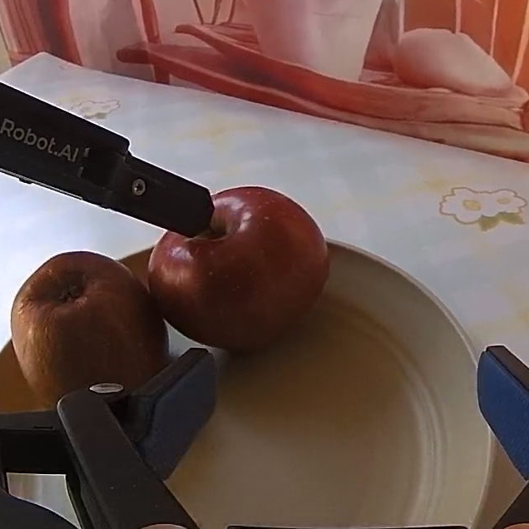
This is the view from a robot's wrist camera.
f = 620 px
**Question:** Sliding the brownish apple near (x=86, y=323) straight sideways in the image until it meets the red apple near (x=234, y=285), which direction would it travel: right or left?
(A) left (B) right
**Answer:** B

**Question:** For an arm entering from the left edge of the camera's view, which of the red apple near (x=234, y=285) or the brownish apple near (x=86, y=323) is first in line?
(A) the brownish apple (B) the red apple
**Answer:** A

